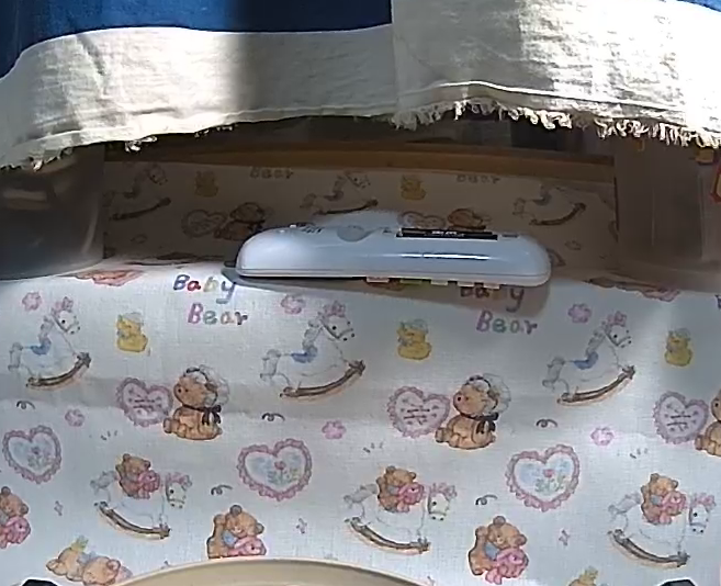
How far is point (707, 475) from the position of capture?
0.944 feet

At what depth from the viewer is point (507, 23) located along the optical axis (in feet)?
0.75

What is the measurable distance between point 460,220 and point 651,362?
0.497 feet

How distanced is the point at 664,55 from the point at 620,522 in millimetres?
212

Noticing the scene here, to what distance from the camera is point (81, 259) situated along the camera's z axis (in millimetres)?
340

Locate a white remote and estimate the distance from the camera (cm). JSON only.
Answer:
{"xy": [395, 250], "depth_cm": 29.2}

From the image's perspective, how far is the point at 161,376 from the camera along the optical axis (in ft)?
1.00

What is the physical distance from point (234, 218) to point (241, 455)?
0.508 feet

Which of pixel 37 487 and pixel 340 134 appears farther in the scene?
pixel 340 134

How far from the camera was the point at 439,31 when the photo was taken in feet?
0.80

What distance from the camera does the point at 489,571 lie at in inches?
12.08

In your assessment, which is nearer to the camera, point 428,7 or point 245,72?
point 428,7

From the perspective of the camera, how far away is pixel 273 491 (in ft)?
1.04

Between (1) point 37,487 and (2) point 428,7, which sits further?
(1) point 37,487

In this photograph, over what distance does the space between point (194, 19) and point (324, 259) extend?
0.12m

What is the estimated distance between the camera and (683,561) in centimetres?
27.7

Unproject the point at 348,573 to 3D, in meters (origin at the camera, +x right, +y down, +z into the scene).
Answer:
(-0.005, 0.119, 0.270)

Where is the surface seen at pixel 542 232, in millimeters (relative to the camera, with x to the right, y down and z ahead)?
(111, -39, 402)
